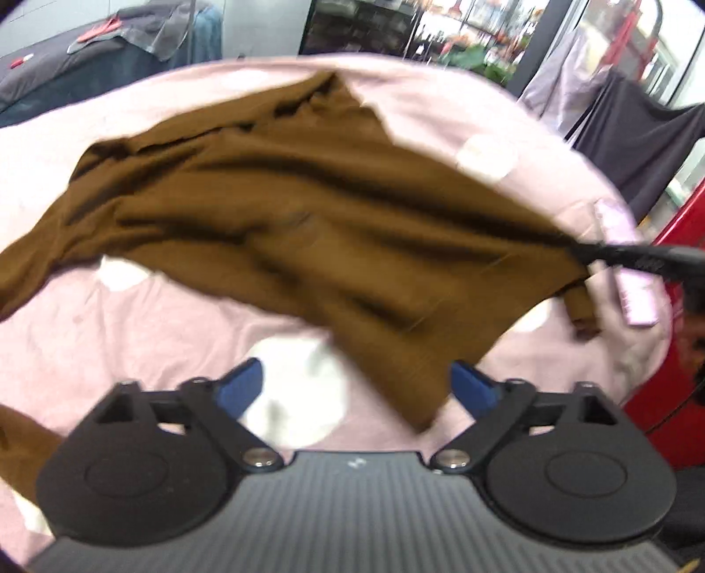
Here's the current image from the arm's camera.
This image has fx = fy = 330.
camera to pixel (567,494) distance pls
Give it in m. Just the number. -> 0.040
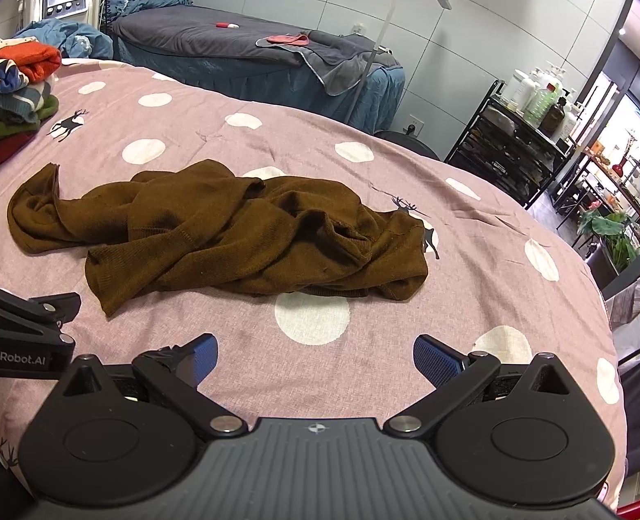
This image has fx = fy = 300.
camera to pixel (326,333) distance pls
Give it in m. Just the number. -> 0.249
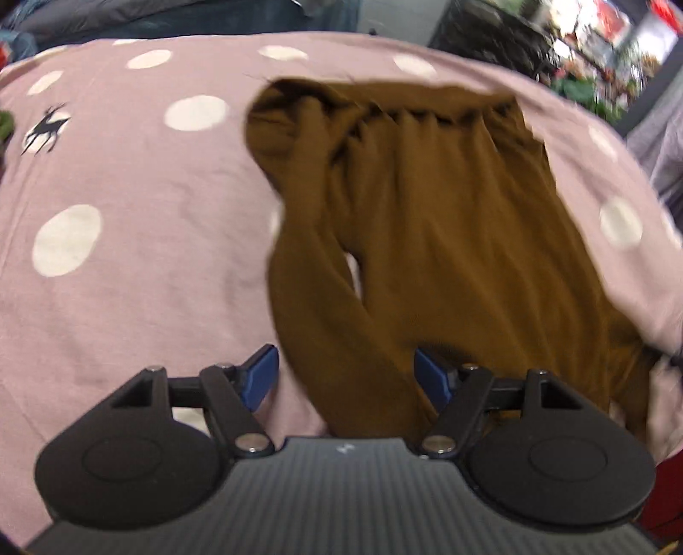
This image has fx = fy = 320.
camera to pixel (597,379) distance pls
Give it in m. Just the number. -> 0.193
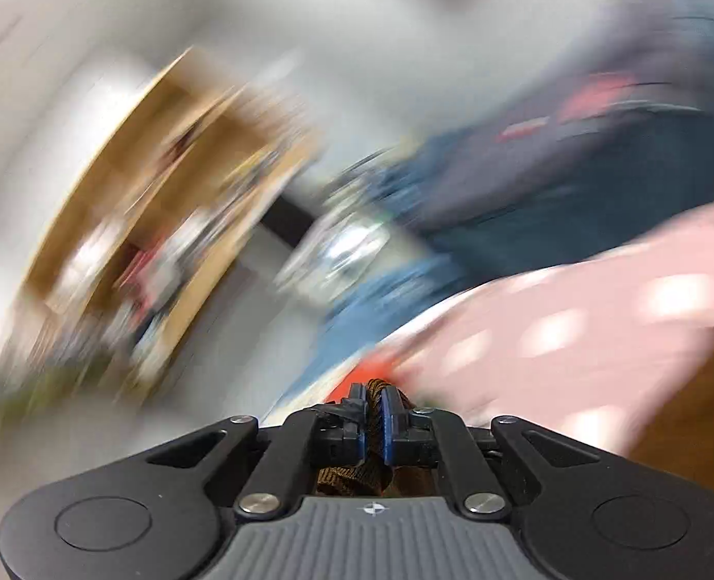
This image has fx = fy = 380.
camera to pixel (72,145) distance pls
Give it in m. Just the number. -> 1.567
